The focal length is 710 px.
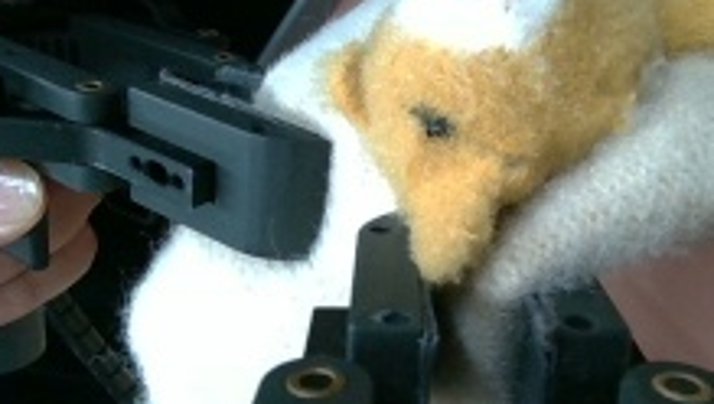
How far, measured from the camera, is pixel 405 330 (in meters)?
0.072

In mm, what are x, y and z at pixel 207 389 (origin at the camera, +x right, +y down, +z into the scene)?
(-31, 39, 149)

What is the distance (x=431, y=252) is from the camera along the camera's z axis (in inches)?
3.47

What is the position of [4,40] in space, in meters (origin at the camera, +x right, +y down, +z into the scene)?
(-0.075, -0.035, 0.156)

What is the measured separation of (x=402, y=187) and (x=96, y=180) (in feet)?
0.229

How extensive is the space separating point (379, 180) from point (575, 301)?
2.09 inches

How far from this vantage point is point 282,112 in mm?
143

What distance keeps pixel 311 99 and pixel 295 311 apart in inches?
1.62

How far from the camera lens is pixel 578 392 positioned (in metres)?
0.074

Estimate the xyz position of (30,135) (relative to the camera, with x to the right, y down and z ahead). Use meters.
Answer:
(-0.061, -0.013, 0.136)

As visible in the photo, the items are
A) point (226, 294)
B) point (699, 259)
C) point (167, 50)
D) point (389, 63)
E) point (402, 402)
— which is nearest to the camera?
point (402, 402)

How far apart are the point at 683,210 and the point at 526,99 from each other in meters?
0.025

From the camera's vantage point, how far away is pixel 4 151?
136 millimetres

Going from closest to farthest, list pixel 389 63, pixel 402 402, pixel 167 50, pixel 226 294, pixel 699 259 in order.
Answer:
pixel 402 402, pixel 389 63, pixel 226 294, pixel 167 50, pixel 699 259

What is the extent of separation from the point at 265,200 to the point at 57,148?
0.044 metres

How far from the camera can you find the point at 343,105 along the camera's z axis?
0.428 ft

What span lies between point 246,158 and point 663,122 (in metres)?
0.069

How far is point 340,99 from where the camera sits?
0.131m

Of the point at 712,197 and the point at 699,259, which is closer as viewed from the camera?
the point at 712,197

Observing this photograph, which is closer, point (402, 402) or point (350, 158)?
point (402, 402)

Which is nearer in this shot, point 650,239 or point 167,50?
point 650,239

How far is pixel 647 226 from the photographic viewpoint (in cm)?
8.5

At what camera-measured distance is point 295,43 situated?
0.232m
